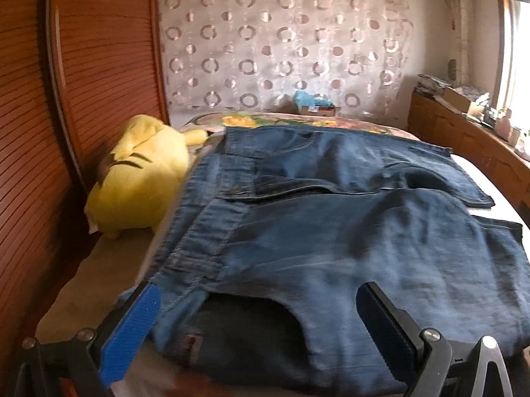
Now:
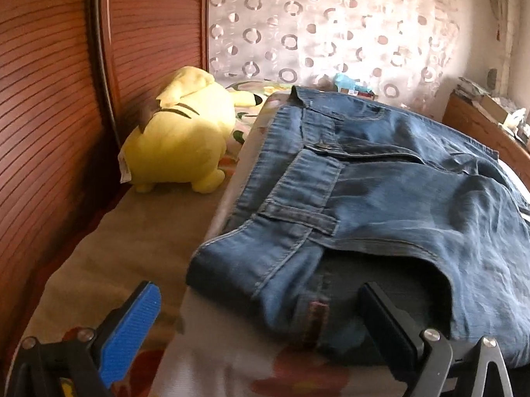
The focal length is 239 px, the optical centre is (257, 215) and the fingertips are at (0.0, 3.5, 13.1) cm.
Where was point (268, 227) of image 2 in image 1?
[171, 277]
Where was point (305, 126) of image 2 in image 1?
[223, 173]
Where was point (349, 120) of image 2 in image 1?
[270, 156]
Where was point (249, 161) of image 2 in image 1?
[170, 216]
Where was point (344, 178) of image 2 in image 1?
[244, 223]
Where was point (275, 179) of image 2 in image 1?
[183, 233]
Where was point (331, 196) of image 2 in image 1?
[226, 244]
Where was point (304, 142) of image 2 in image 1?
[217, 192]
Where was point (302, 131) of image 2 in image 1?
[218, 179]
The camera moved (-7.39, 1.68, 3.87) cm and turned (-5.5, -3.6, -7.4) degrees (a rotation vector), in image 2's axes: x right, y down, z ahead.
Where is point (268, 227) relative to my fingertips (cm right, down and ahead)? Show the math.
Match in image 1: (171, 277)
Lens distortion: too large to triangulate
Estimated depth ≈ 15.9 cm
Right of the camera = (x - centre x) · depth / focal length = (268 - 257) · 15.9 / 239 = 0.7 cm
Down from the camera = (y - centre y) · depth / focal length = (227 - 215) · 15.9 / 239 = 0.8 cm
From the fingertips = (right, down, depth) - fingertips = (0.7, 0.8, 15.9) - (0.0, 3.5, 13.1) = (0.7, -2.7, 2.8) cm
Between the fingers? no
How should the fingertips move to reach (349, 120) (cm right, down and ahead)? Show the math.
Match in image 1: (270, 156)
Lens distortion: too large to triangulate
Estimated depth ≈ 29.2 cm
Right of the camera ≈ 12.5 cm
Down from the camera ≈ -13.0 cm
From the fingertips = (right, down, depth) - fingertips = (12.5, -13.0, 29.2) - (0.0, 3.5, 13.1) = (12.5, -16.5, 16.1) cm
Between the fingers? no
